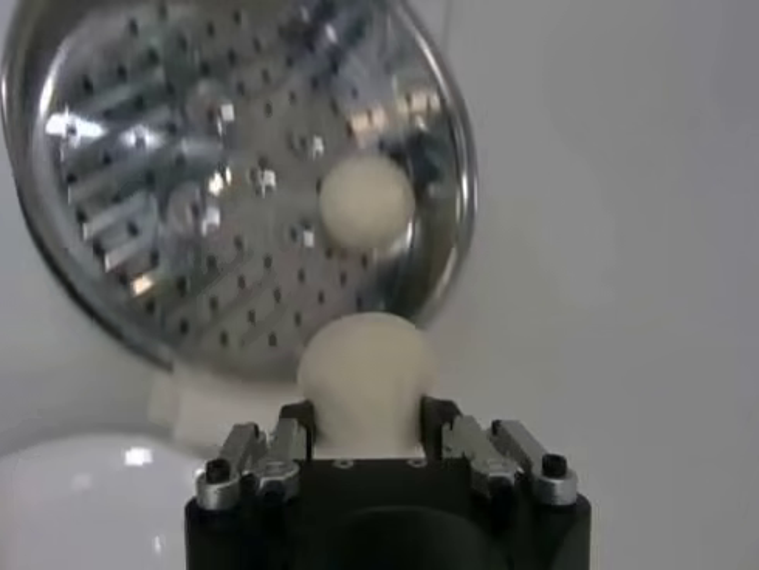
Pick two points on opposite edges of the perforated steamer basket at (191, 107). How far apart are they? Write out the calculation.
Real size ≈ 28.9 cm
Edges: (19, 188), (474, 188)
Apparent size = 474 − 19 = 455 px
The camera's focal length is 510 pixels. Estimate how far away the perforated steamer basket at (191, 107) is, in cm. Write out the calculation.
Depth = focal length × real size / apparent size = 510 × 28.9 / 455 = 32.4 cm
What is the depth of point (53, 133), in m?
0.308
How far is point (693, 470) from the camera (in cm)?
64.6
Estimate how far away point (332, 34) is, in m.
0.410
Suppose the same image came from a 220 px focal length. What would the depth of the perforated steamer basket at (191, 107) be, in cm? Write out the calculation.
Depth = focal length × real size / apparent size = 220 × 28.9 / 455 = 14.0 cm
